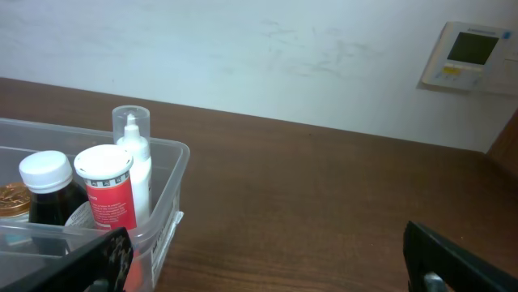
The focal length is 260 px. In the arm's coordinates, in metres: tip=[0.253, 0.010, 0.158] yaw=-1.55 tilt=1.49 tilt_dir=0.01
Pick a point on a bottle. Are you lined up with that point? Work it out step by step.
Bottle: at (133, 142)
Going straight down, the gripper lands: below the picture
Gap right in the picture ≈ -0.100 m
Gap up in the picture ≈ 0.130 m
Picture right, in the arm's axes = (cos(yaw), sin(yaw)) = (cos(-1.55), sin(-1.55)) = (0.021, -1.000)
Picture up, in the arm's axes = (-sin(yaw), cos(yaw)) = (1.000, 0.021)
Move = gap right × picture right + gap up × picture up = -0.100 × (0.021, -1.000) + 0.130 × (1.000, 0.021) = (0.128, 0.103) m
Target = tip + move = (0.253, 0.010) + (0.128, 0.103) = (0.381, 0.113) m
Length of the move = √(0.128² + 0.103²) = 0.164 m
Lined up (within 0.02 m)? 0.164 ≥ 0.02, so no
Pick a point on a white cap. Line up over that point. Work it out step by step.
White cap: at (45, 169)
Going straight down, the gripper lands: below the picture
Gap right in the picture ≈ -0.148 m
Gap up in the picture ≈ 0.090 m
Picture right, in the arm's axes = (cos(yaw), sin(yaw)) = (cos(-1.55), sin(-1.55)) = (0.021, -1.000)
Picture up, in the arm's axes = (-sin(yaw), cos(yaw)) = (1.000, 0.021)
Move = gap right × picture right + gap up × picture up = -0.148 × (0.021, -1.000) + 0.090 × (1.000, 0.021) = (0.087, 0.150) m
Target = tip + move = (0.253, 0.010) + (0.087, 0.150) = (0.340, 0.160) m
Length of the move = √(0.087² + 0.150²) = 0.173 m
Lined up before the move (within 0.02 m)? 0.173 ≥ 0.02, so no
